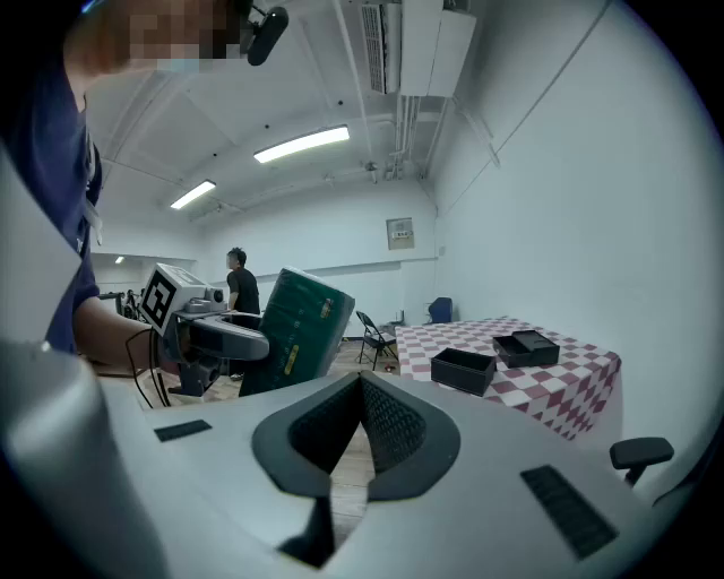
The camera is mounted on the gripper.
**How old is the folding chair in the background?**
I can't tell the chair's age from a photo.

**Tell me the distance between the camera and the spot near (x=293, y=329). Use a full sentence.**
From the lens, the spot near (x=293, y=329) is about 0.15 metres away.

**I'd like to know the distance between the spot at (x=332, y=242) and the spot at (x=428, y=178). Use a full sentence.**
The segment joining the spot at (x=332, y=242) and the spot at (x=428, y=178) has a length of 2.26 metres.

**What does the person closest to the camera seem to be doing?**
They seem to be using a hand-held gripper to hold and move a green package.

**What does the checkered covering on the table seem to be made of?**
It seems to be made of cloth or a thin, fabric-like sheet.

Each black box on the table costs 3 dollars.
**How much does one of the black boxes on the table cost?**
One black box costs 3 dollars.

